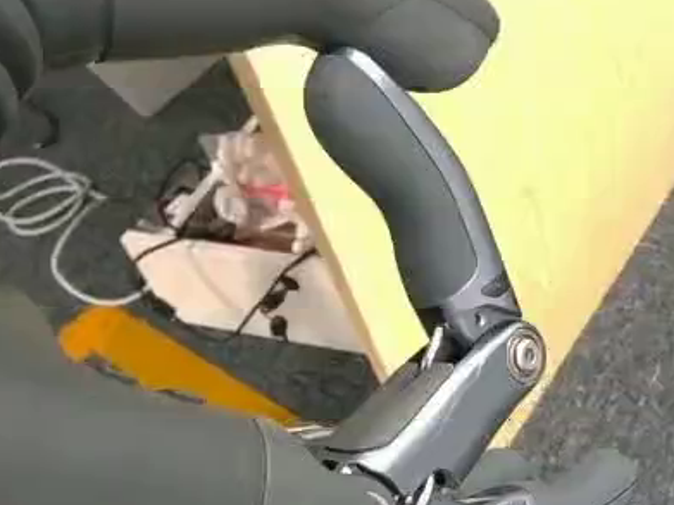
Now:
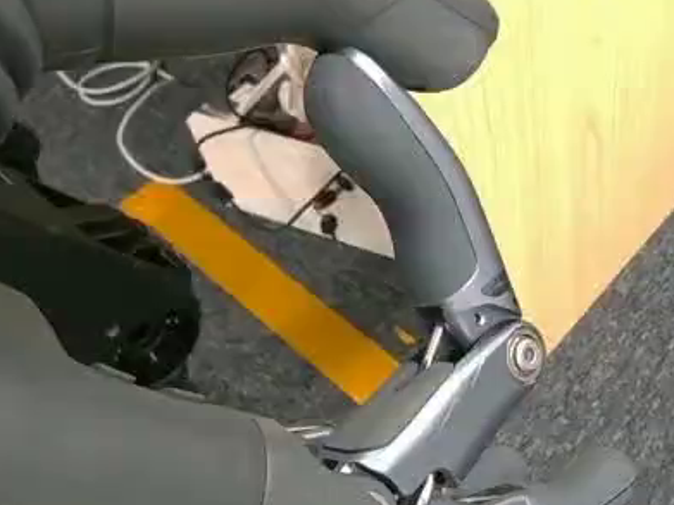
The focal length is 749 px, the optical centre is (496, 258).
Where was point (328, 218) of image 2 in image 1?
[277, 320]
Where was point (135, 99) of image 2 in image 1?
[67, 224]
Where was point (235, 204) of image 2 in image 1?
[179, 318]
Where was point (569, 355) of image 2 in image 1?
[541, 427]
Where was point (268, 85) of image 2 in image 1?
[202, 194]
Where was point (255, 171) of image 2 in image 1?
[198, 282]
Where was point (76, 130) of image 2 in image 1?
[8, 263]
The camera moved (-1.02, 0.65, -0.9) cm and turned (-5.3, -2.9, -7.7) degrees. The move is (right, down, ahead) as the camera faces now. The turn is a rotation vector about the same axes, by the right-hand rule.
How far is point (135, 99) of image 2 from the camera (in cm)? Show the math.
Same point in image 1: (67, 224)
Lens distortion: small
Corrected for the turn = (67, 224) rotated by (5.3, 2.9, 7.7) degrees = (124, 102)
Shift in x = 124 - 135 = -11 px
Pixels from centre = 124 - 496 = -372 px
Depth = (focal length × move right - pixels from centre × move ahead) / shift = (749 × (-1.02) - (-372) × (-0.9)) / (-11) = (-763.98 - 334.8) / (-11) = -1098.78 / (-11) = 99.9 cm
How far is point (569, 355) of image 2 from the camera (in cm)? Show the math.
Same point in image 1: (541, 427)
Lens distortion: small
Corrected for the turn = (541, 427) rotated by (5.3, 2.9, 7.7) degrees = (560, 363)
Shift in x = 560 - 569 = -9 px, too small to triangulate
Depth by eye ≈ 75.4 cm
